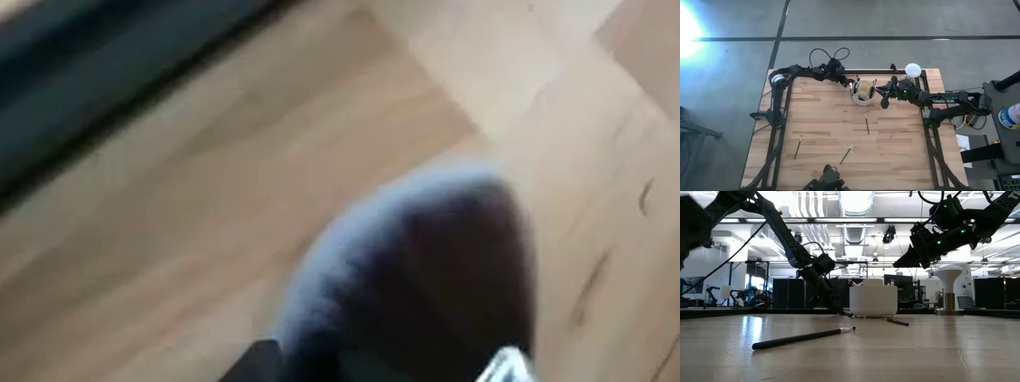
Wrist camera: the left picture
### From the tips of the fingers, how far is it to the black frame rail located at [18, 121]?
63 millimeters from the fingertips.

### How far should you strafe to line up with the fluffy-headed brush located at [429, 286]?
From here, 24 millimeters right.

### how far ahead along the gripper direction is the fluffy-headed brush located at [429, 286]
Approximately 20 millimeters.

